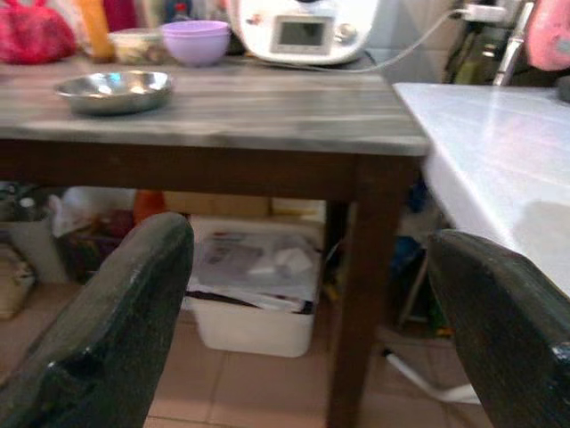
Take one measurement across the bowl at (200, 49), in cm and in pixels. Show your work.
Actual size: about 12.0 cm
Edge pixels: (169, 50), (226, 49)
Apparent size = sqrt((226 - 169)^2 + (50 - 49)^2) = 57 px
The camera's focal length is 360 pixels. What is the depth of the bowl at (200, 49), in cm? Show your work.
Distance from the camera = focal length * actual size / apparent size = 360 * 12.0 / 57 = 75.8 cm
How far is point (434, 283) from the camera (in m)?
0.10
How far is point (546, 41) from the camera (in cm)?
55.7
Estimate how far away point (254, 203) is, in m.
1.02
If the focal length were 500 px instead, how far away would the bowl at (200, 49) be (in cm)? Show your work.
Distance from the camera = focal length * actual size / apparent size = 500 * 12.0 / 57 = 105.3 cm
